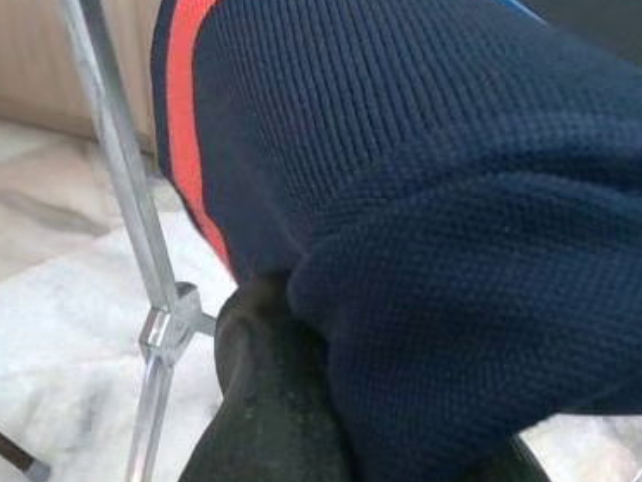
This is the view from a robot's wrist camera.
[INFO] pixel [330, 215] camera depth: 6.9 centimeters
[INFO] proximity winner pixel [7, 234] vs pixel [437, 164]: pixel [437, 164]
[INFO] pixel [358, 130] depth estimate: 7.2 centimeters
